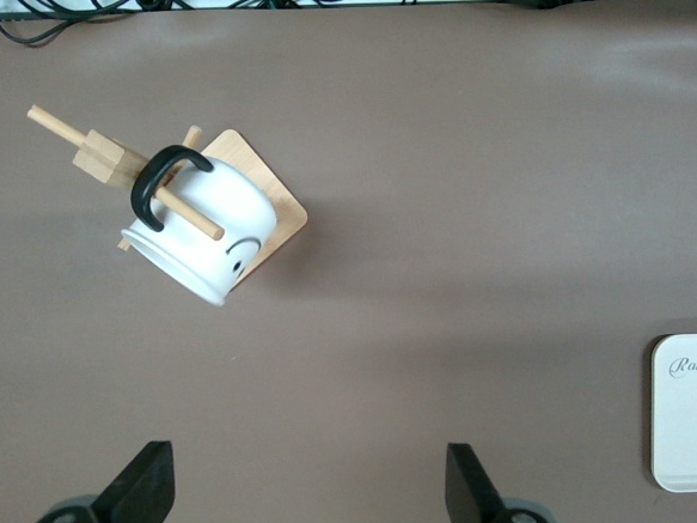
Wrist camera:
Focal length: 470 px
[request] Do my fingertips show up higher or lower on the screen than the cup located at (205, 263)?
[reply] lower
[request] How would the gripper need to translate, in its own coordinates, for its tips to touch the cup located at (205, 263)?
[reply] left 0.088 metres, up 0.067 metres, forward 0.179 metres
